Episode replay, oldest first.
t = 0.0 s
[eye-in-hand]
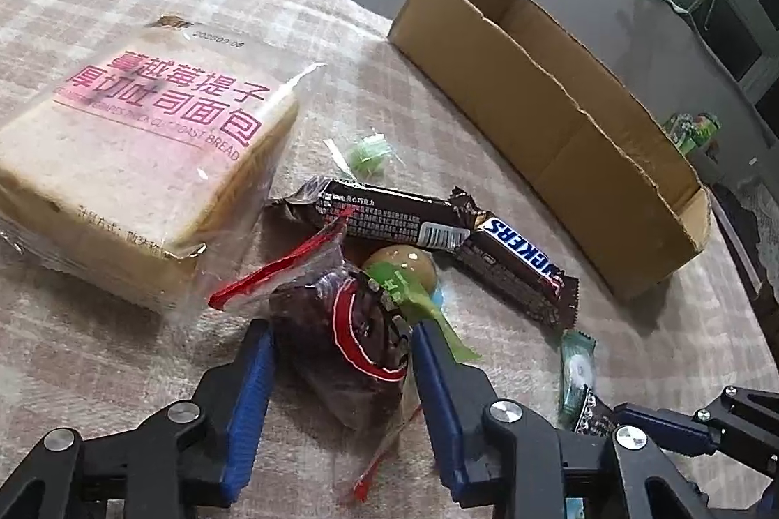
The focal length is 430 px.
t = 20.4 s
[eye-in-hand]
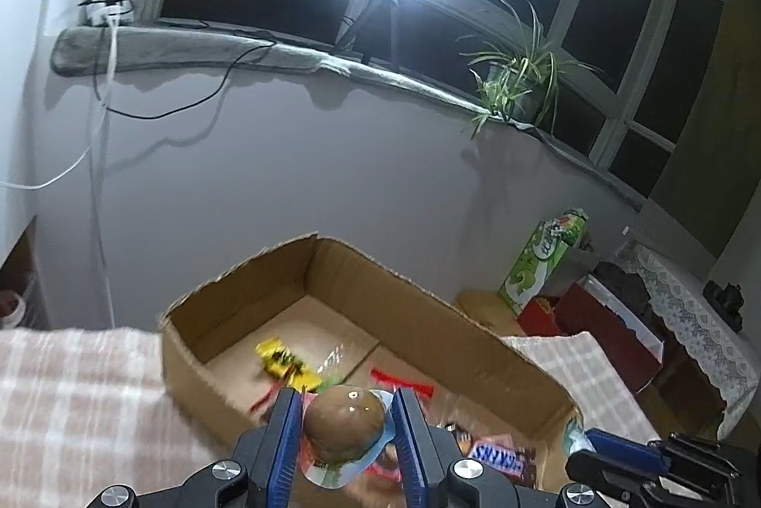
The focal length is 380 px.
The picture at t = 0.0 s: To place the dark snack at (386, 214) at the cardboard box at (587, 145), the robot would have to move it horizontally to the right in the image.
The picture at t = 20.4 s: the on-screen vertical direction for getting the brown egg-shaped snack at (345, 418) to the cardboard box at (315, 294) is up
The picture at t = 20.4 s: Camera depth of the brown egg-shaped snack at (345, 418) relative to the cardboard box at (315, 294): closer.
